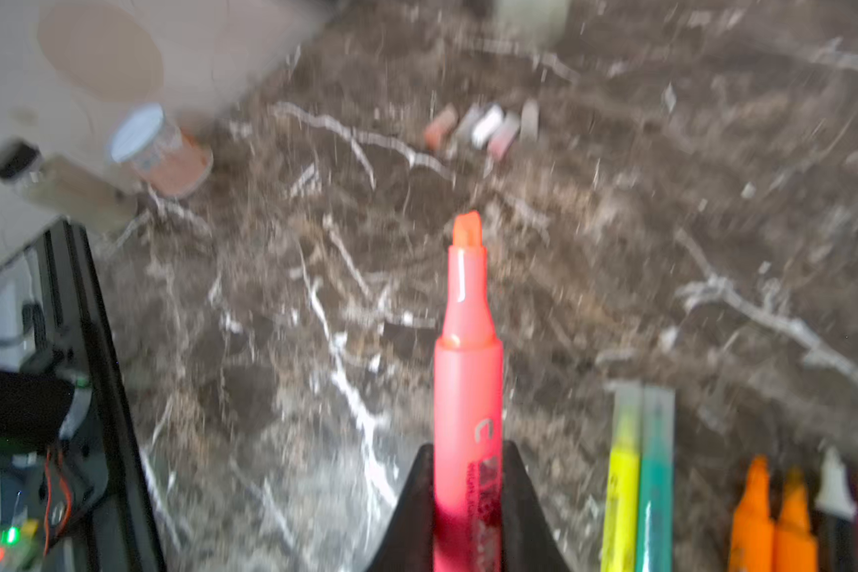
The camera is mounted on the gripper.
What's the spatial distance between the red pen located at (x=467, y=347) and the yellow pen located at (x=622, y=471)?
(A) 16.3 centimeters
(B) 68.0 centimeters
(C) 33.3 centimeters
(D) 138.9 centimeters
(A)
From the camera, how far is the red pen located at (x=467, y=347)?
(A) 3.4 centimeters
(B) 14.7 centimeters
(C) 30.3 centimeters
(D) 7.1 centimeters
(D)
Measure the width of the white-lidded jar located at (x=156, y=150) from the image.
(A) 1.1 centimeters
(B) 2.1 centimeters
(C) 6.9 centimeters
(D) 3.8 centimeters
(C)
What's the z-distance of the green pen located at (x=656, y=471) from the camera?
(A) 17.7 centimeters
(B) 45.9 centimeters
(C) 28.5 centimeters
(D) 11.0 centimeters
(A)
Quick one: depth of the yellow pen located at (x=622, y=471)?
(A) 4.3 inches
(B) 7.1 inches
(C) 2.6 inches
(B)
